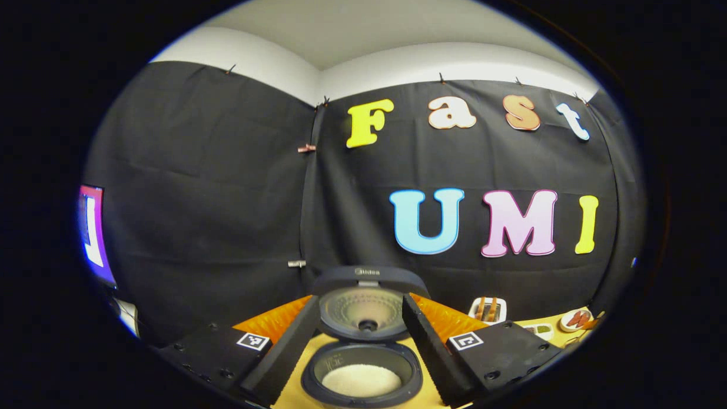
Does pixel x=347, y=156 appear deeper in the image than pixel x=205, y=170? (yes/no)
yes
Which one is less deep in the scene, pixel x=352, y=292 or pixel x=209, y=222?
pixel x=352, y=292
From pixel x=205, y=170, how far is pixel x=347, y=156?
0.753 m
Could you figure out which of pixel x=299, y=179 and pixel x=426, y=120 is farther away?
pixel x=299, y=179
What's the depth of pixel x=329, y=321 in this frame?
0.304 m
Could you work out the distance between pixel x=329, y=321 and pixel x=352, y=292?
0.111 m
